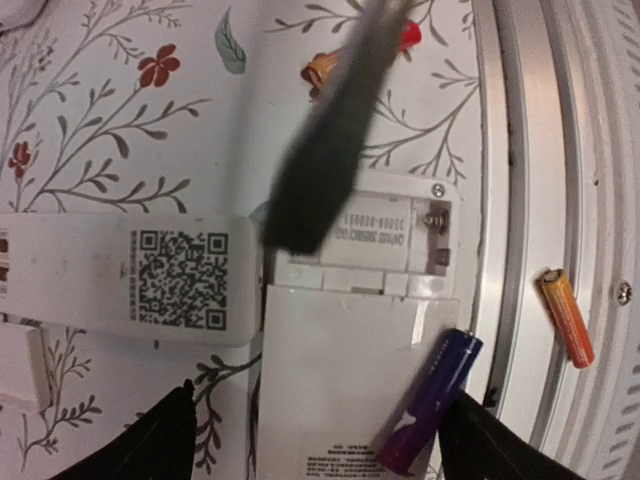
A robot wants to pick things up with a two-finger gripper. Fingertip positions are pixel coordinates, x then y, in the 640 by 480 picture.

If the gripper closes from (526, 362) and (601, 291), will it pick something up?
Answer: Yes

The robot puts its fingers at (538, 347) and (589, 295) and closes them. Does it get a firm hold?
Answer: Yes

